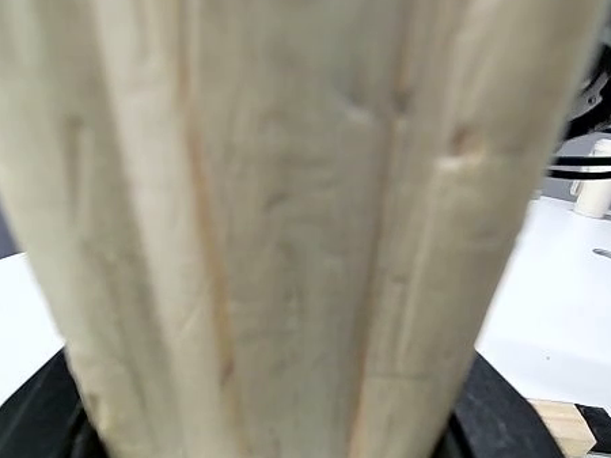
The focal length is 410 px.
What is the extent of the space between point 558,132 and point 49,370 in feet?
0.246

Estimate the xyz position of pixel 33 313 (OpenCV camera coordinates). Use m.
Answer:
(-0.230, 0.071, 0.333)

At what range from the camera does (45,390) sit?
0.058 metres

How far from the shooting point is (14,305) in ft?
1.117

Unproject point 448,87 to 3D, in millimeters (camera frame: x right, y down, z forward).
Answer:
(13, -13, 41)

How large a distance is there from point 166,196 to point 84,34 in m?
0.016

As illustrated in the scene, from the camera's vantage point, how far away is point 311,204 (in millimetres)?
44

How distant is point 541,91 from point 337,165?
20 millimetres

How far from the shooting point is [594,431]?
0.970 ft

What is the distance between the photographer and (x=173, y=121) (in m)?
0.040

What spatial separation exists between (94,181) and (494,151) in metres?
0.041

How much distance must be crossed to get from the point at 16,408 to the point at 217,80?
54 millimetres

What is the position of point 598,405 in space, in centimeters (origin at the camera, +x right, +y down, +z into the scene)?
(24.2, 14.7, 35.2)

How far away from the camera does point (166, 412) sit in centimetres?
5.4

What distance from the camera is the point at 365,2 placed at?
38 millimetres

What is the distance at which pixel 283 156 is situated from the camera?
0.042 m

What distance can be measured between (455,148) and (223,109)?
0.076 feet

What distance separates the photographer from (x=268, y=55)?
0.039 metres
